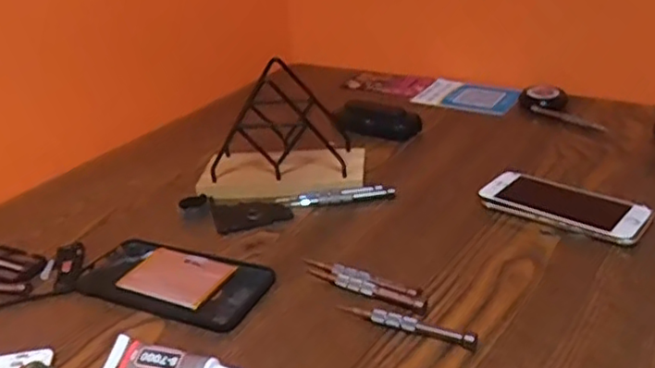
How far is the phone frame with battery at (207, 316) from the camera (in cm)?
52.0
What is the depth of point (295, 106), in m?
0.616
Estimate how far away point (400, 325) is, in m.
0.438
